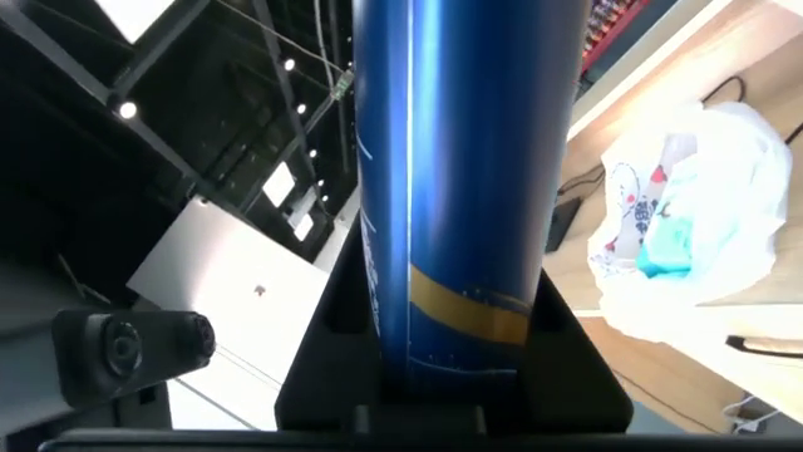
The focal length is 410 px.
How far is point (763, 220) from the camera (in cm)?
46.9
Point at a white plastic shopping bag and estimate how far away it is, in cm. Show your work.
Position in the image: (718, 143)
Endpoints: (671, 328), (706, 110)
Apparent size = sqrt((706 - 671)**2 + (328 - 110)**2) = 221 px
Real size ~ 28.3 cm
Depth = focal length * real size / apparent size = 410 * 28.3 / 221 = 52.5 cm
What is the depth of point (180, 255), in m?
4.242
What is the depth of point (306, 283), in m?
4.238
